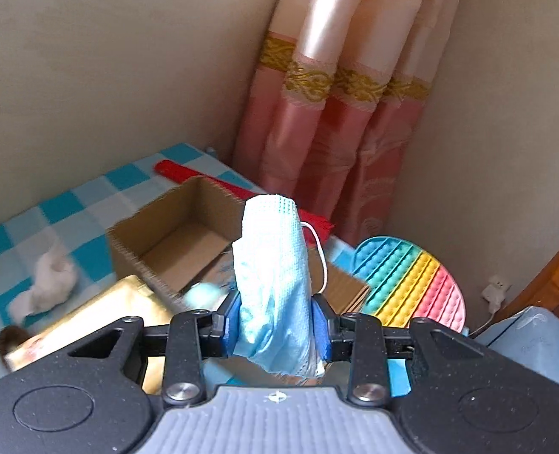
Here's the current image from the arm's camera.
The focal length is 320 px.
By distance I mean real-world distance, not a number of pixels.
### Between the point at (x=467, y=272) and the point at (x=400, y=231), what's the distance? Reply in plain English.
I'd say 310 millimeters.

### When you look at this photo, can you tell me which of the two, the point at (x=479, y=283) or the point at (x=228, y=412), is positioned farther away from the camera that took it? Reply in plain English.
The more distant is the point at (x=479, y=283).

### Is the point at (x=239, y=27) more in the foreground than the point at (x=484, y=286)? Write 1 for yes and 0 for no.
1

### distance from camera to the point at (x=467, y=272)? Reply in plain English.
Close to 1020 millimeters.

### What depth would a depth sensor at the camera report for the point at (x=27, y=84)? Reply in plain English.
It's about 234 millimeters away.

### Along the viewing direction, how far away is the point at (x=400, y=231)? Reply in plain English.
Roughly 1111 millimeters from the viewpoint.

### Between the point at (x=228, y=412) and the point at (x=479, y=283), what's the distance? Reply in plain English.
My estimate is 1234 millimeters.

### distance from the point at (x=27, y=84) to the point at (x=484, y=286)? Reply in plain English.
They're about 1350 millimeters apart.

